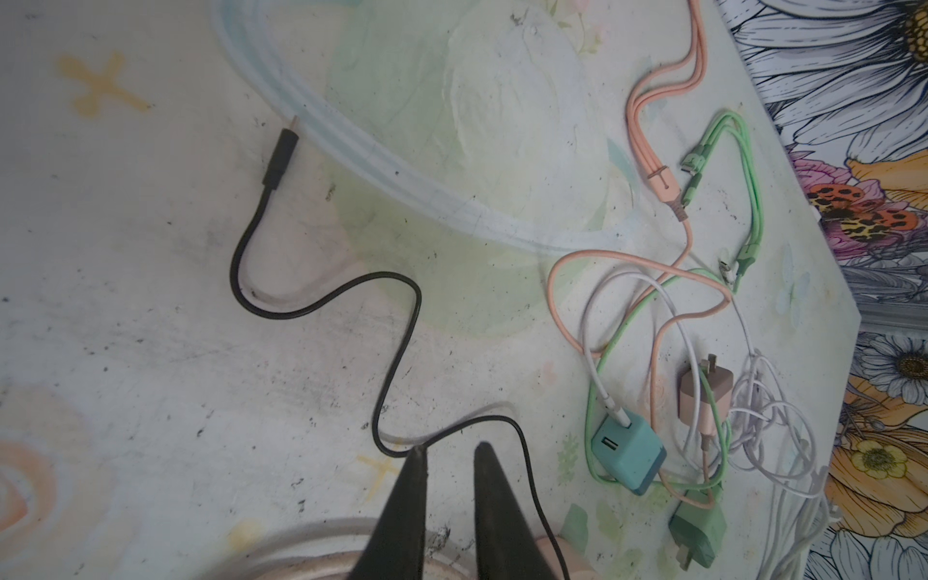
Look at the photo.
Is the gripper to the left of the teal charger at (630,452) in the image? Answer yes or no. yes
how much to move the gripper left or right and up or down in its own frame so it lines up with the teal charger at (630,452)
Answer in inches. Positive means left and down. -5.0, 4.6
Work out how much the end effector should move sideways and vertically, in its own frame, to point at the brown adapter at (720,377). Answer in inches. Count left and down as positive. -9.5, 4.5
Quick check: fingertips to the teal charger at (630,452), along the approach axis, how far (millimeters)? 91
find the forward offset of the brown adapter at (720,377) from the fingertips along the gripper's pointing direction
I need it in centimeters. 15.7
